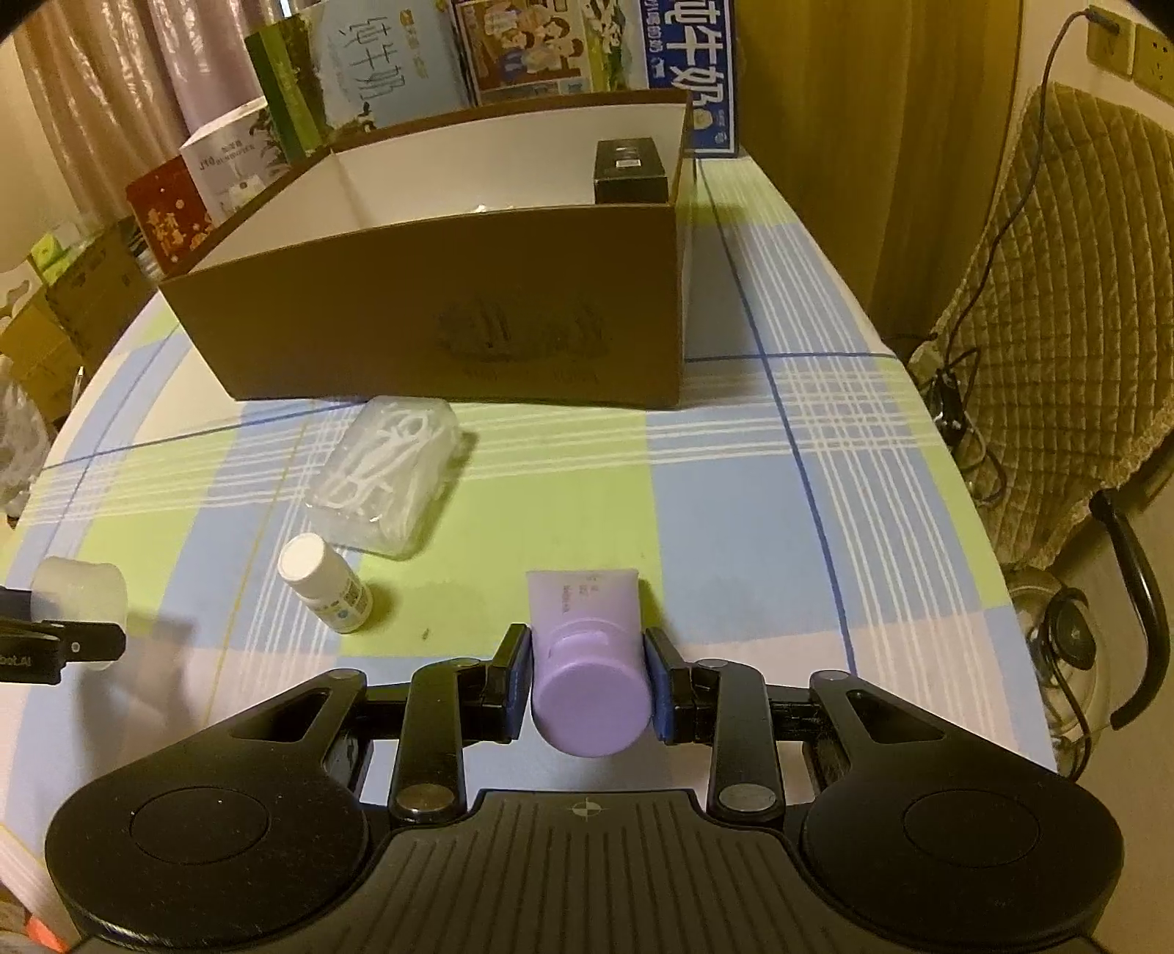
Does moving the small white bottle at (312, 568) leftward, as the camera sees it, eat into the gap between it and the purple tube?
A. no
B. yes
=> A.
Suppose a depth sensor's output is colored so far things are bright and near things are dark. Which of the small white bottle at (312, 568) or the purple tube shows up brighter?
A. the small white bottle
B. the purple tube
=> A.
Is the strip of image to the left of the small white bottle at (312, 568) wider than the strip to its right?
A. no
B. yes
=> A.
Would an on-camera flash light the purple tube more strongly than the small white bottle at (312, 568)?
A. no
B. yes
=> B.
